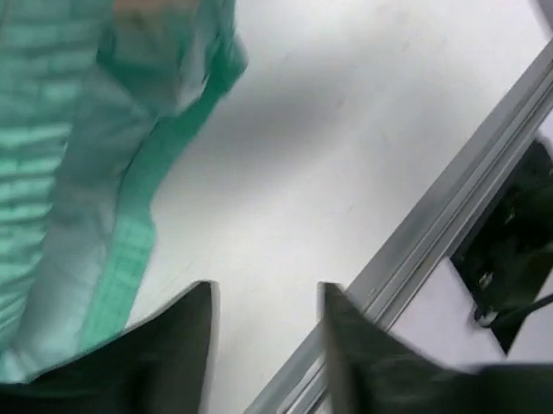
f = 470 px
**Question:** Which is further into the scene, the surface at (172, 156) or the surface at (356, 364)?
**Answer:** Of the surface at (172, 156) and the surface at (356, 364), the more distant from the viewpoint is the surface at (172, 156).

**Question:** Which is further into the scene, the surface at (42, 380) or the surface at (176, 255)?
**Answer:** Of the surface at (42, 380) and the surface at (176, 255), the more distant from the viewpoint is the surface at (176, 255).

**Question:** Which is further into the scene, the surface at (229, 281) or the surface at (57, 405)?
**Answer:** Of the surface at (229, 281) and the surface at (57, 405), the more distant from the viewpoint is the surface at (229, 281).

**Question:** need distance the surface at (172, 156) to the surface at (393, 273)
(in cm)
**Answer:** The direct distance between the surface at (172, 156) and the surface at (393, 273) works out to 19.4 cm.

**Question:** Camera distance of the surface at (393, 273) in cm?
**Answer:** The surface at (393, 273) has a depth from the camera of 36.5 cm.

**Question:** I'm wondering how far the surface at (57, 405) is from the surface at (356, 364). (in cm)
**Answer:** Going straight from the surface at (356, 364) to the surface at (57, 405) covers 4.9 cm.

